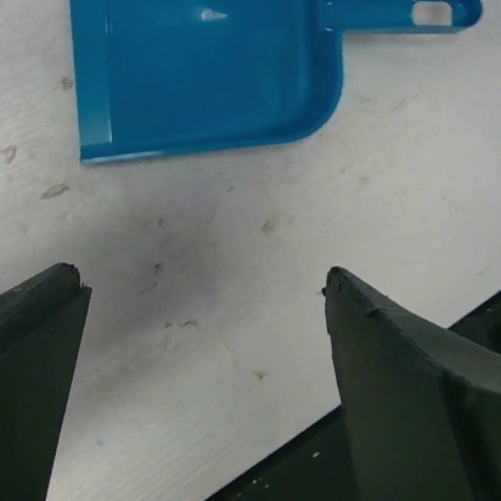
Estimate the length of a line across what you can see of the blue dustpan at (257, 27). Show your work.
True size ~ 18.7 cm
Edge pixels: (73, 40), (480, 12)
Size in the image = sqrt((480 - 73)**2 + (40 - 12)**2) = 408 px
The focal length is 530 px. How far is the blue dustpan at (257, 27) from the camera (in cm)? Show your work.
Depth = focal length * true size / size in the image = 530 * 18.7 / 408 = 24.3 cm
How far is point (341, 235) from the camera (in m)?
0.258
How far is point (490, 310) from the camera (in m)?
0.289
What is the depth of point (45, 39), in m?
0.214
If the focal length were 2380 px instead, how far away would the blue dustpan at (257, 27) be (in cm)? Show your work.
Depth = focal length * true size / size in the image = 2380 * 18.7 / 408 = 109.1 cm
